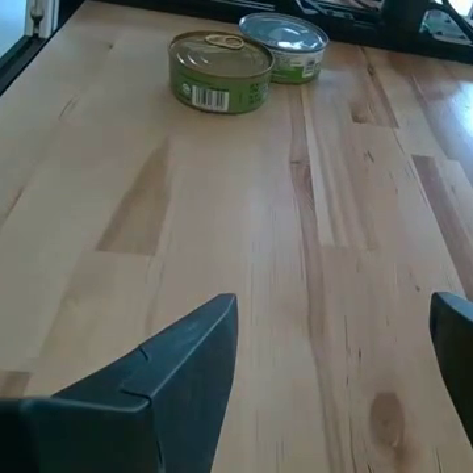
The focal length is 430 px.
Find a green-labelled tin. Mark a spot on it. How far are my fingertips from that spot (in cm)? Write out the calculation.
Where the fingertips would meet: at (342, 310), depth ~ 10.9 cm
Green-labelled tin: at (220, 61), depth ~ 34.1 cm
Ahead = object depth - fingertip depth = 34.1 - 10.9 = 23.2 cm
Right of the fingertips ~ -7.5 cm
Down from the fingertips ~ -15.9 cm
Distance = sqrt(ahead**2 + right**2 + down**2) = sqrt(23.2**2 + (-7.5)**2 + (-15.9)**2) = 29.1 cm
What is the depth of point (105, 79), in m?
0.353
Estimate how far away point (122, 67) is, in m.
0.372
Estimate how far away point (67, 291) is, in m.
0.208
